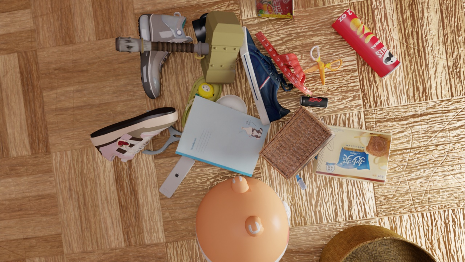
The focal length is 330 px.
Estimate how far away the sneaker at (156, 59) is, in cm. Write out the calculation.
Edge pixels: (151, 14), (155, 98)
Physical span parallel to the image plane ≈ 25.9 cm
Apparent span = sqrt((155 - 151)^2 + (98 - 14)^2) = 84 px
Distance = focal length * physical span / apparent span = 330 * 25.9 / 84 = 101.8 cm
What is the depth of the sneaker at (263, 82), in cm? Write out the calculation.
Edge pixels: (243, 26), (274, 121)
Physical span parallel to the image plane ≈ 29.2 cm
Apparent span = sqrt((274 - 243)^2 + (121 - 26)^2) = 100 px
Distance = focal length * physical span / apparent span = 330 * 29.2 / 100 = 96.4 cm
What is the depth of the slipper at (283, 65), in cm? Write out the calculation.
Edge pixels: (260, 31), (309, 95)
Physical span parallel to the image plane ≈ 23.8 cm
Apparent span = sqrt((309 - 260)^2 + (95 - 31)^2) = 81 px
Distance = focal length * physical span / apparent span = 330 * 23.8 / 81 = 97.0 cm
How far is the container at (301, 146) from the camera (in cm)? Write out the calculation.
Edge pixels: (319, 118), (273, 167)
Physical span parallel to the image plane ≈ 19.2 cm
Apparent span = sqrt((319 - 273)^2 + (167 - 118)^2) = 67 px
Distance = focal length * physical span / apparent span = 330 * 19.2 / 67 = 94.6 cm
